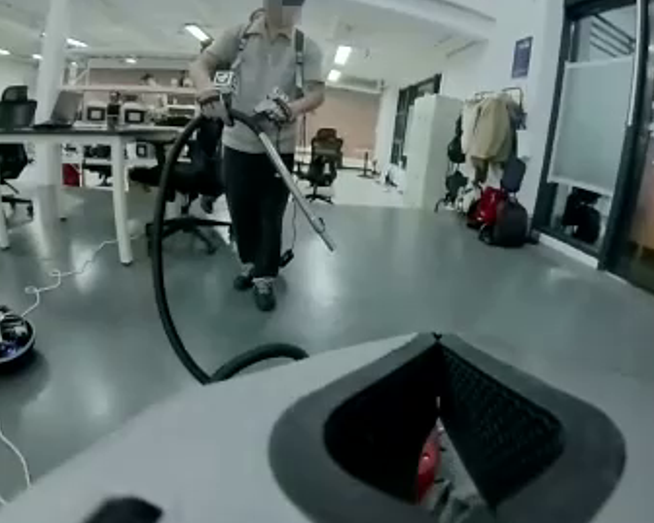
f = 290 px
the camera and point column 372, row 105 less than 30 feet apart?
yes

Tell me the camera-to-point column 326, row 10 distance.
~9.7 feet

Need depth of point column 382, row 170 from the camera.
~19.1 feet

